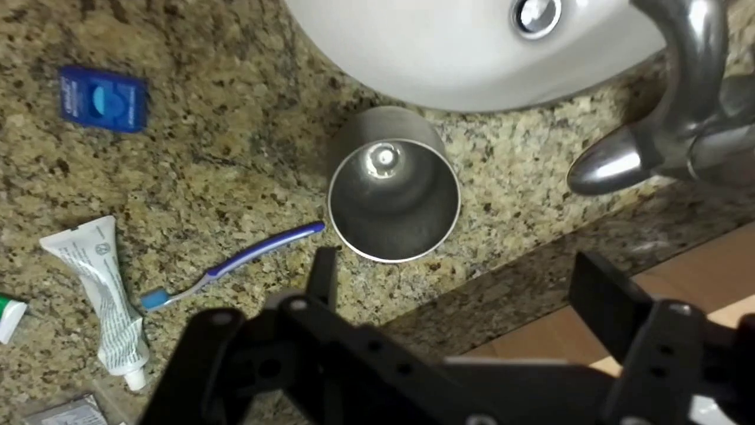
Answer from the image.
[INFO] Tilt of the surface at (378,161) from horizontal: 14°
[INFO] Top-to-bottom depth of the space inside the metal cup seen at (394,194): 9.5 centimeters
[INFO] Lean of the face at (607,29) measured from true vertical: 80°
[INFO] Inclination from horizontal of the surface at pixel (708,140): 79°
